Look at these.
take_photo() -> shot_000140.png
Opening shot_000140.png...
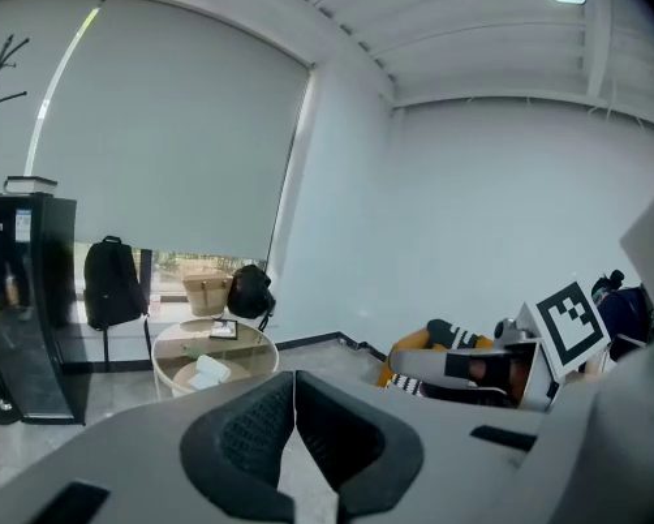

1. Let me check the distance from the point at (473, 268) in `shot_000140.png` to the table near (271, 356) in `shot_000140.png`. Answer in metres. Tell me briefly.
Estimated: 1.85 m.
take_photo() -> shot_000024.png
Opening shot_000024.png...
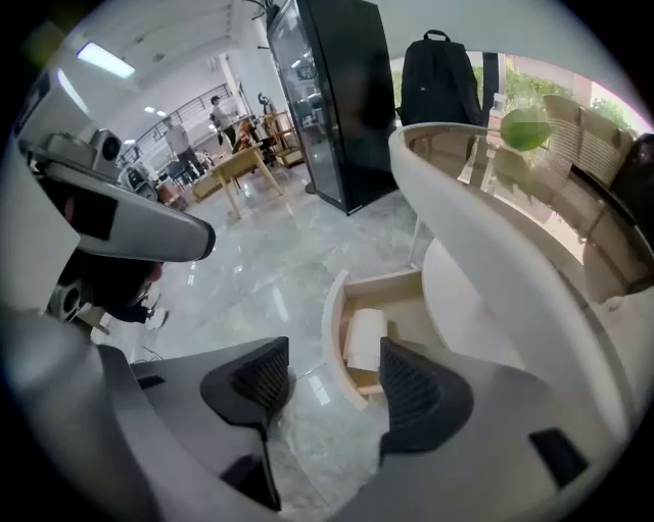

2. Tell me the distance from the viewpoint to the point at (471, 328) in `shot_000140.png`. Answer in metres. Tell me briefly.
The depth is 1.60 m.
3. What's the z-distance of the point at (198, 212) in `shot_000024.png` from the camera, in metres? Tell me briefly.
It's roughly 2.03 m from the lens.
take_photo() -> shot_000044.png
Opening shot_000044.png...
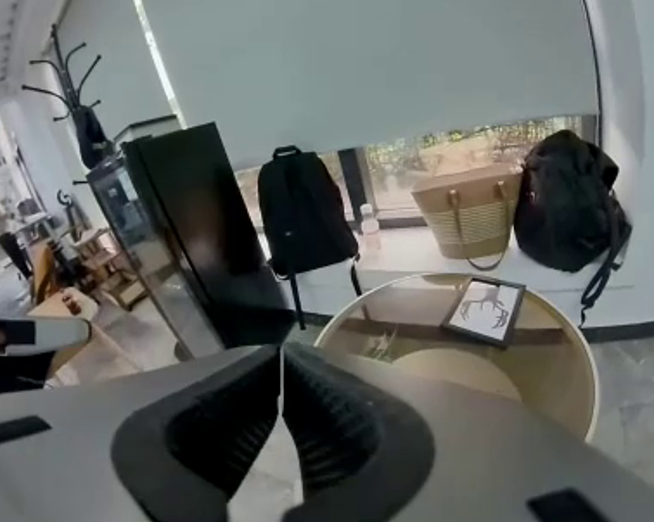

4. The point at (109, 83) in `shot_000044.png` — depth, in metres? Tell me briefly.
Roughly 1.20 m from the viewpoint.
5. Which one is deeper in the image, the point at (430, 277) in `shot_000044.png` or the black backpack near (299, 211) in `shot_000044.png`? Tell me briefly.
The black backpack near (299, 211) in `shot_000044.png`, by depth.
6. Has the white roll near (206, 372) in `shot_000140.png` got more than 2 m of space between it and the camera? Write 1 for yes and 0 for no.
0
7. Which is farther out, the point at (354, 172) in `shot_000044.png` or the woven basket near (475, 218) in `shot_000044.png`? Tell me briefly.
The point at (354, 172) in `shot_000044.png` is the more distant one.
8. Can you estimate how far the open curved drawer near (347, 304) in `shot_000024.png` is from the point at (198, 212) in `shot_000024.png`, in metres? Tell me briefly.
That's roughly 2.87 m.
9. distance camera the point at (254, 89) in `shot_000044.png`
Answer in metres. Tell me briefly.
The depth is 0.98 m.
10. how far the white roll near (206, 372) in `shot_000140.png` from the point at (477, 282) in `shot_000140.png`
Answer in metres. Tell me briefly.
About 2.13 m apart.
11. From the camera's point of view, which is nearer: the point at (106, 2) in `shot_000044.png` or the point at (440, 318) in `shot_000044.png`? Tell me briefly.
the point at (440, 318) in `shot_000044.png`
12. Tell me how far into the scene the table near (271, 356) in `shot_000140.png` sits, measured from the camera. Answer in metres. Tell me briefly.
Its depth is about 0.95 m.
